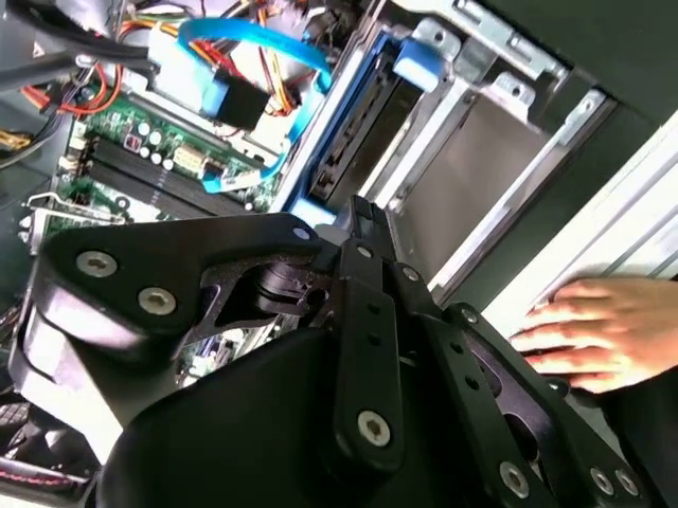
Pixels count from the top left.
closer one (the spot at pixel <560, 262>, the spot at pixel <339, 145>) = The spot at pixel <339, 145>
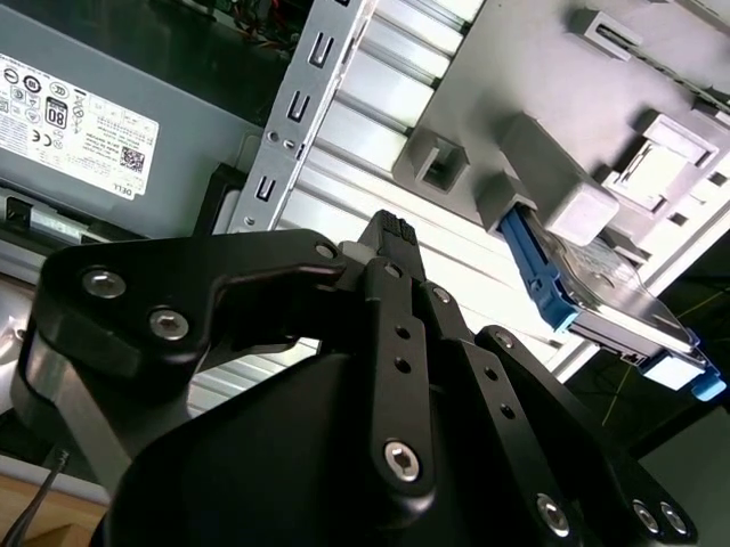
closer one (the spot at pixel <653, 401>, the spot at pixel <286, 377>) = The spot at pixel <286, 377>
